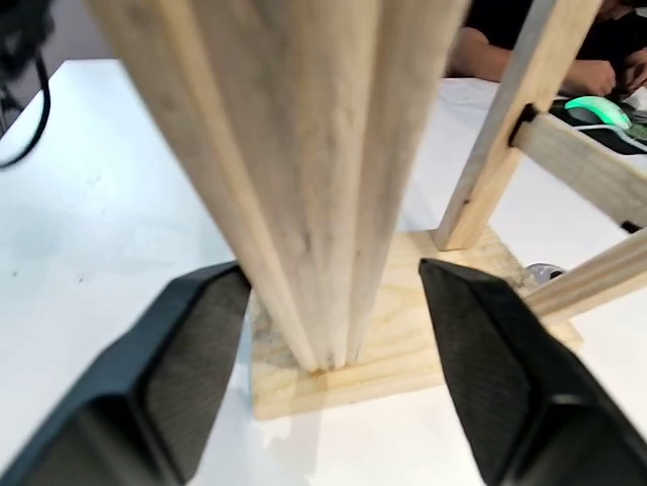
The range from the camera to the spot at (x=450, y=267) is 8.7 cm.
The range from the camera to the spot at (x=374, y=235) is 7.6 cm.
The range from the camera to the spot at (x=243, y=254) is 7.6 cm.
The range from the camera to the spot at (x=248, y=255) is 7.6 cm.
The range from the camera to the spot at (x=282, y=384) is 18.6 cm.
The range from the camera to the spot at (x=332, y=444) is 18.6 cm.
